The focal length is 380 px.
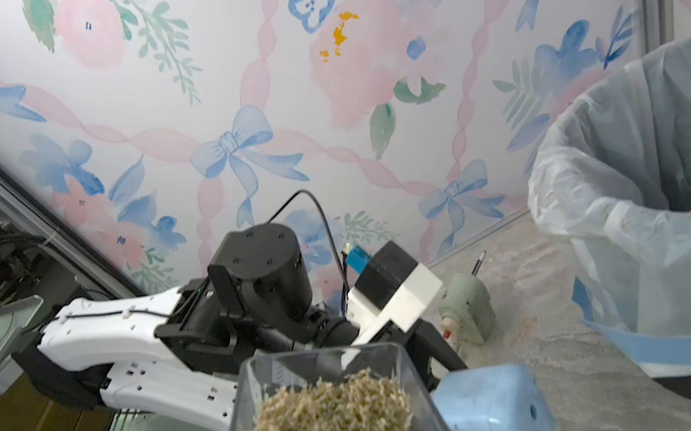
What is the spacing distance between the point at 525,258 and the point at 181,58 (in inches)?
23.55

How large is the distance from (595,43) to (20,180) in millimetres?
963

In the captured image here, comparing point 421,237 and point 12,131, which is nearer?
point 12,131

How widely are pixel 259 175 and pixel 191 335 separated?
373mm

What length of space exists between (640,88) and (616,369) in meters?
0.297

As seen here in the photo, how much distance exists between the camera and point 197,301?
13.81 inches

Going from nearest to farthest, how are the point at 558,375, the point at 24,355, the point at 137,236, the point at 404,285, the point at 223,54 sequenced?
the point at 404,285 < the point at 24,355 < the point at 558,375 < the point at 223,54 < the point at 137,236

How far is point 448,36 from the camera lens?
61.2 cm

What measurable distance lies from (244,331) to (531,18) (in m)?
0.616

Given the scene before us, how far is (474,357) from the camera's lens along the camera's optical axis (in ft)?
1.796

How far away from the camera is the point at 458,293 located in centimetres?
53.4

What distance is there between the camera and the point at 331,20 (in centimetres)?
56.9

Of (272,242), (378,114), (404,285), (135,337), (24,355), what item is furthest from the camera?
(378,114)

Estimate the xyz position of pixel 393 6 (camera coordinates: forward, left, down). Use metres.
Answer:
(0.579, -0.070, -0.280)

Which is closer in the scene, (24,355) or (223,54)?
(24,355)

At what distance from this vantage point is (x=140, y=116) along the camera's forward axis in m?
0.595

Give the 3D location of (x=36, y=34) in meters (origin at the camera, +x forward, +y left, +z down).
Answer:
(0.534, 0.405, -0.220)

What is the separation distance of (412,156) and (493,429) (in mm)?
524

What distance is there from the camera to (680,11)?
1.974ft

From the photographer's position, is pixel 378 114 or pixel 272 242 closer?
pixel 272 242

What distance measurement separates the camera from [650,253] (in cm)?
25.2

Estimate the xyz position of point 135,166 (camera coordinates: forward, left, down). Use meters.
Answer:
(0.633, 0.336, -0.070)

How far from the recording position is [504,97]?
67.2 centimetres
